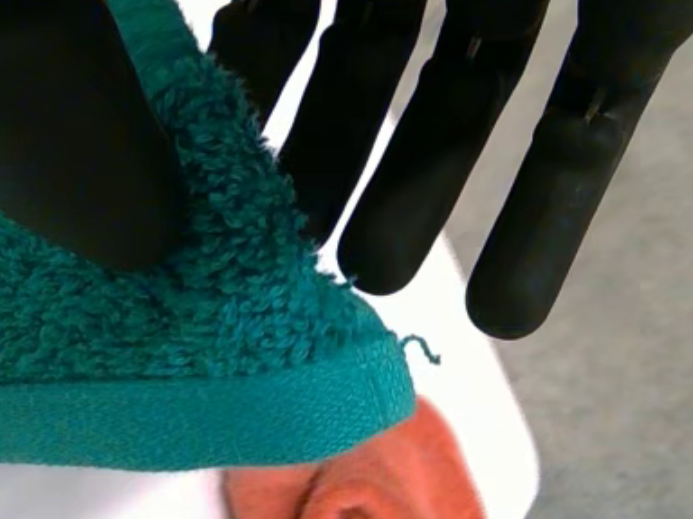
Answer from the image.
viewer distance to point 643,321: 26 inches
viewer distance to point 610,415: 27 inches
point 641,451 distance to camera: 26 inches
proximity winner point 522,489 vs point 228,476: Point 228,476
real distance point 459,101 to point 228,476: 11 inches
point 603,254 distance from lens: 26 inches
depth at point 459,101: 5 inches
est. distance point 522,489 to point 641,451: 4 inches
